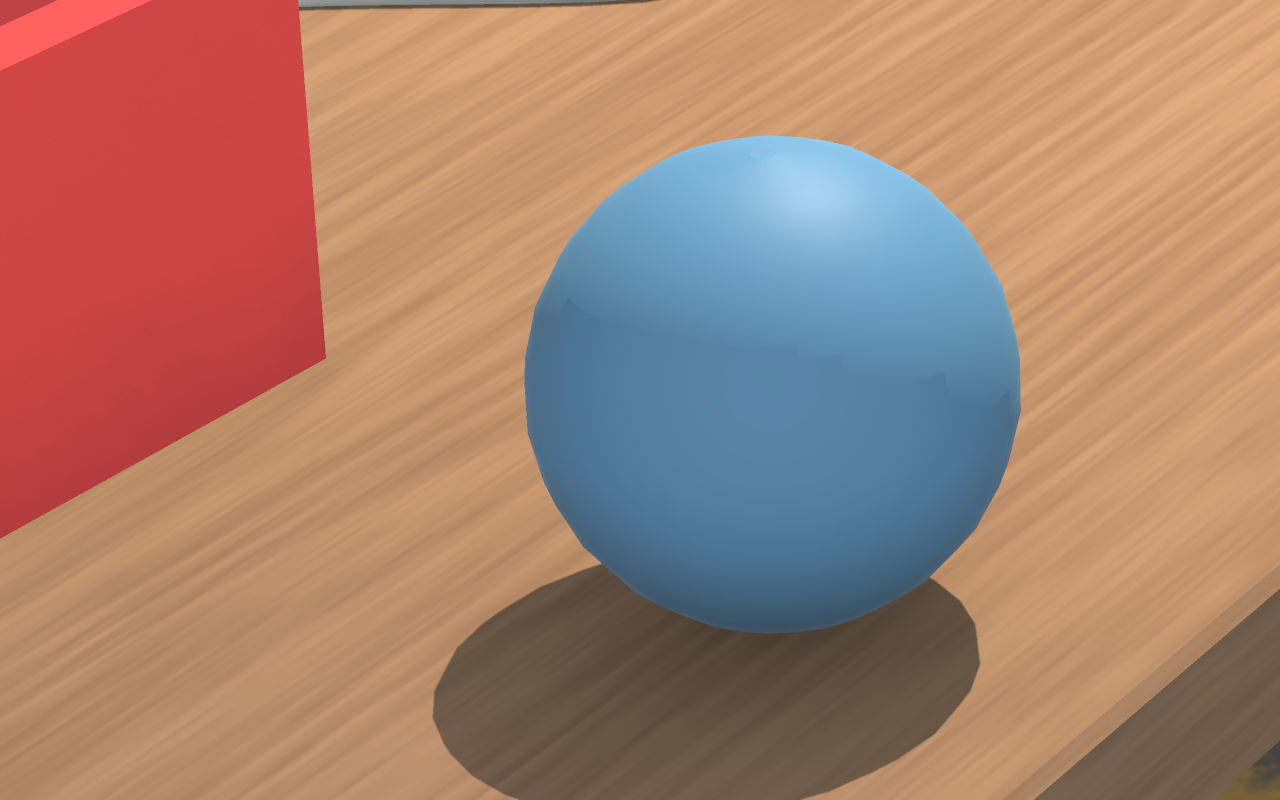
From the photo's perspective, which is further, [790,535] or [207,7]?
[207,7]

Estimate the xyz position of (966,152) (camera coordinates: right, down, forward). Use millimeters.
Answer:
(58, -44, 1001)

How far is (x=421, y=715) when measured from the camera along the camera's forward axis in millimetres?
817

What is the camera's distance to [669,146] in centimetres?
101.1

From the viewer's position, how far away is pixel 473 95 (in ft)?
3.404

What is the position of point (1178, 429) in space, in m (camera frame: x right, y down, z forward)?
(0.086, 0.005, 0.893)

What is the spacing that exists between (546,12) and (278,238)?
0.560ft

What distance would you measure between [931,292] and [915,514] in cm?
3.2

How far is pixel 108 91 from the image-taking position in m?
0.874

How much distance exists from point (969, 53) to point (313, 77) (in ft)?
0.402

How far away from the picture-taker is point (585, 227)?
2.690 ft

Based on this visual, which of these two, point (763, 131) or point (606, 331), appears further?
point (763, 131)

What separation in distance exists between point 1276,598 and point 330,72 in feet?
0.897

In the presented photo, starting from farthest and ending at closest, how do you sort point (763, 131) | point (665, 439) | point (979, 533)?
point (763, 131), point (979, 533), point (665, 439)

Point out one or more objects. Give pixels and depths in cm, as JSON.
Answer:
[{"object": "ball", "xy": [772, 384], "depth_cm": 79.1}]

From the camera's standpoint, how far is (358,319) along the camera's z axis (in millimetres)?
947

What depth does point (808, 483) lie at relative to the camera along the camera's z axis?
2.606 ft

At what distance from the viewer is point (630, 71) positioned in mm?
1045
